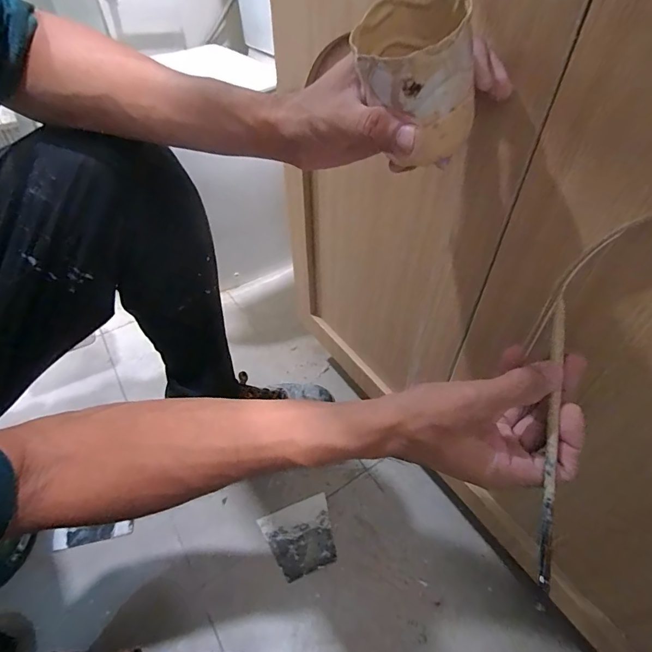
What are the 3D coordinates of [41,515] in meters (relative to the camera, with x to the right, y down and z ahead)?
(-0.188, 0.126, 0.257)

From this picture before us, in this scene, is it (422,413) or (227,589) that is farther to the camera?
(227,589)

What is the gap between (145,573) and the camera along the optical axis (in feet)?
1.852

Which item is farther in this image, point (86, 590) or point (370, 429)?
point (86, 590)

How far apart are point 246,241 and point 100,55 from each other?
2.042 ft

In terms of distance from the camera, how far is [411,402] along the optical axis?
27.0cm

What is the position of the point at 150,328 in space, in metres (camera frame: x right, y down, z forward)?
(-0.236, 0.003, 0.522)

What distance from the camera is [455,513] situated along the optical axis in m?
0.609

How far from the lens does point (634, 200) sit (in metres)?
0.222

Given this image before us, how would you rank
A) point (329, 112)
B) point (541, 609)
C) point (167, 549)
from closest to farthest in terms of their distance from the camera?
point (329, 112), point (541, 609), point (167, 549)

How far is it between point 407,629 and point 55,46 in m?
0.734

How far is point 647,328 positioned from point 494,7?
229mm

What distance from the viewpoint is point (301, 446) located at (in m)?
0.273

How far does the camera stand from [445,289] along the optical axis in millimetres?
388

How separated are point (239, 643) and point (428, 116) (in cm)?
62.2

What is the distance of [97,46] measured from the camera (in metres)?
0.310

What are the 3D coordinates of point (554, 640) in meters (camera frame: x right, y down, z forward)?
(0.292, 0.403, 0.495)

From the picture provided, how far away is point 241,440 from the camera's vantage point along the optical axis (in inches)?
10.94

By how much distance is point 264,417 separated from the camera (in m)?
0.291

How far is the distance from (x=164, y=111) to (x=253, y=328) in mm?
616

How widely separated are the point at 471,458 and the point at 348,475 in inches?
17.25

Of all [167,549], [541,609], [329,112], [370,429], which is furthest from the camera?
[167,549]

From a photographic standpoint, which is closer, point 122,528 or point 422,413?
point 422,413
